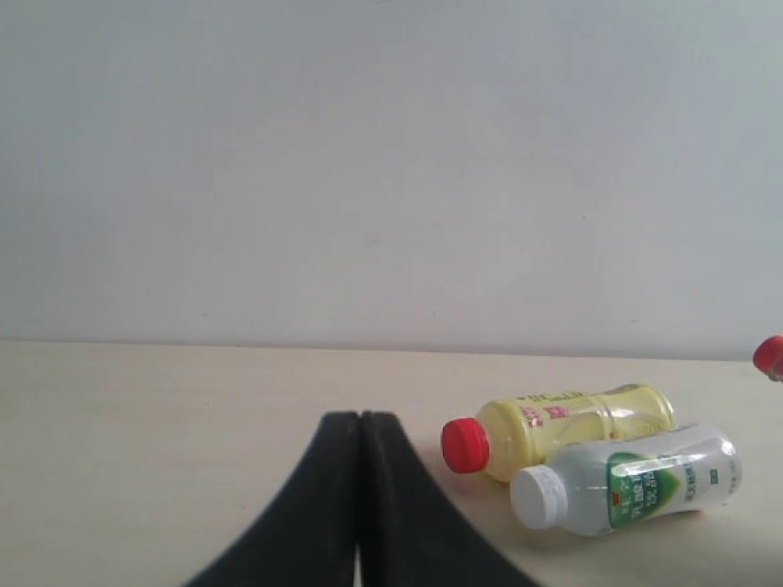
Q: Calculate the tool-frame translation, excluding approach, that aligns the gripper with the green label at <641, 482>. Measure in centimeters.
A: To center the green label at <641, 482> on the tool axis, the gripper moves 19.1 centimeters right and 20.9 centimeters down.
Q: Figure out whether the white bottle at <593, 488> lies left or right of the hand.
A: right
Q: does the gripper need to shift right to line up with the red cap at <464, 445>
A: yes
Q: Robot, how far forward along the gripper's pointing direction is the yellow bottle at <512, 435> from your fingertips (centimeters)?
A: Roughly 31.8 centimeters.
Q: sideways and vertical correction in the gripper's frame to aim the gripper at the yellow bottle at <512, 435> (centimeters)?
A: The gripper should go 11.4 centimeters right and 20.4 centimeters down.
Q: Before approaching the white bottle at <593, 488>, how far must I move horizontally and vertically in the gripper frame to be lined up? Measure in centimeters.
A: In gripper coordinates, pointing the fingers straight at the white bottle at <593, 488> calls for a shift of 15.5 centimeters right and 20.7 centimeters down.
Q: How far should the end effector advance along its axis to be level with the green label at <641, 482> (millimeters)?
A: 271 millimeters more.
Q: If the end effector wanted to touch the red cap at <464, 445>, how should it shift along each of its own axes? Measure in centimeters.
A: The fingertips will meet the red cap at <464, 445> after a gripper-frame move of 7.8 centimeters right, 21.2 centimeters down and 31.7 centimeters forward.
